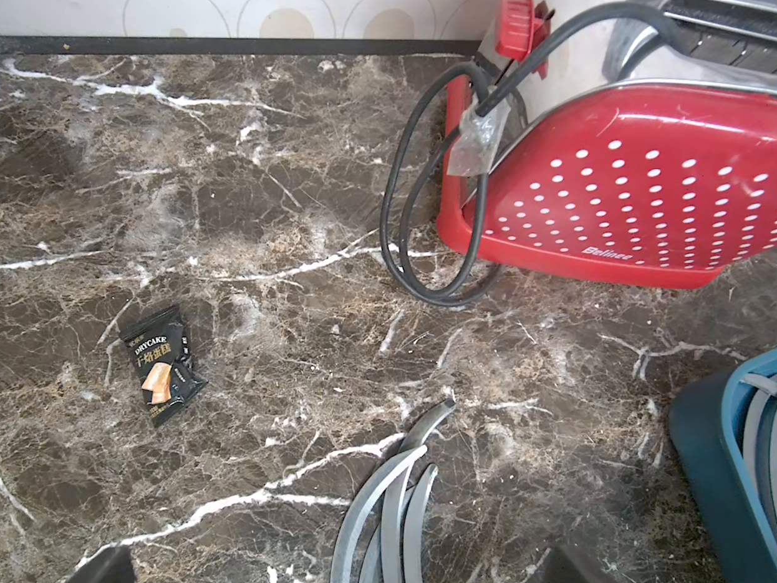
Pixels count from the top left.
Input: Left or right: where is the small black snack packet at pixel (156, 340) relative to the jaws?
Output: left
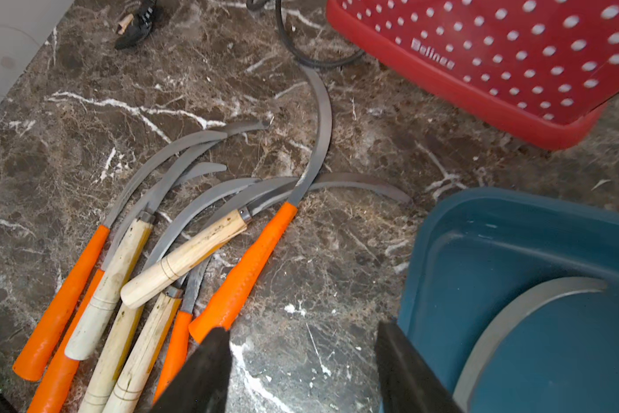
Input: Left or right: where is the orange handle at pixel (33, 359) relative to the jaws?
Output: left
